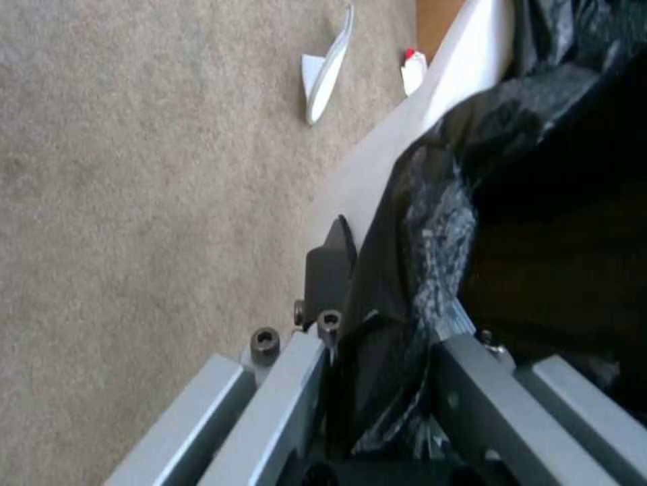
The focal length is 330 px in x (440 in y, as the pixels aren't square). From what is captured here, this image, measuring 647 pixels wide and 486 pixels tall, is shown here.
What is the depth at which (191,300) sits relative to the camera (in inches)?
15.51

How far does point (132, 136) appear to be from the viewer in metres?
0.369

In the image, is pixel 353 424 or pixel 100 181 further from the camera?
pixel 100 181

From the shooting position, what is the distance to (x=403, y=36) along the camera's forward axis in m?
1.054

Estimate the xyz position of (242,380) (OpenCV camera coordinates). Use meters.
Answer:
(-0.021, 0.026, 0.082)

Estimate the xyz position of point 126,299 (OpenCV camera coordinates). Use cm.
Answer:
(-20.6, 4.5, 34.0)

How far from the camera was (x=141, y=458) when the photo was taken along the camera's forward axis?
62 mm

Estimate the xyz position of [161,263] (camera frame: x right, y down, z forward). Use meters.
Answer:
(-0.186, 0.019, 0.373)

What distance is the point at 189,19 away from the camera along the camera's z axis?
0.449 meters

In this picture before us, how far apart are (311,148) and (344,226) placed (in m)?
0.486

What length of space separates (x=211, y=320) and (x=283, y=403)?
14.39 inches

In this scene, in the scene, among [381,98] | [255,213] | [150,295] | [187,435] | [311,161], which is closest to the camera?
[187,435]

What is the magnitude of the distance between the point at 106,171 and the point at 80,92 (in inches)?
2.52

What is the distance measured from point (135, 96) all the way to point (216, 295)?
0.199 meters

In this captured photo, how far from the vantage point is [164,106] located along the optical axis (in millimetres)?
403

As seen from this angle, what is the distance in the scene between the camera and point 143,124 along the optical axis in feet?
1.248

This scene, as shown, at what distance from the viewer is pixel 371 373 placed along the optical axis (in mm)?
81

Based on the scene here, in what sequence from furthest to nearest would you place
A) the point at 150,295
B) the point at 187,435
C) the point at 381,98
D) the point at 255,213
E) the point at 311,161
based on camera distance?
1. the point at 381,98
2. the point at 311,161
3. the point at 255,213
4. the point at 150,295
5. the point at 187,435

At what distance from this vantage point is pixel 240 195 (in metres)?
0.473

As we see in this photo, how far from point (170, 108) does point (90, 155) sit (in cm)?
10.6

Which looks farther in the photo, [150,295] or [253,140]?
[253,140]

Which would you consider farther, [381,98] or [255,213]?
[381,98]

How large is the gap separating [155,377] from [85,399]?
63 mm
